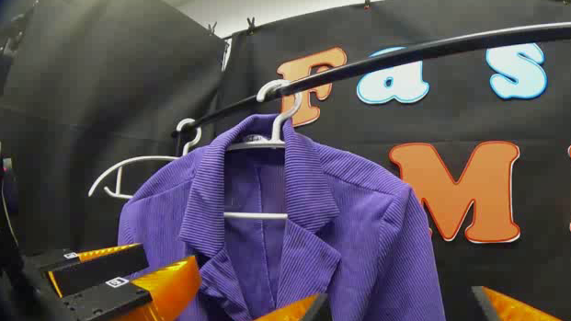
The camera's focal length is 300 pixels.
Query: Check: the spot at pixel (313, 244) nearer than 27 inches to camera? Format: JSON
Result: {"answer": true}
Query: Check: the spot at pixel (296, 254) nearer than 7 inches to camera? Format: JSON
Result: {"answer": false}
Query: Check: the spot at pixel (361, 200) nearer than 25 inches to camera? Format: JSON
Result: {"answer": true}
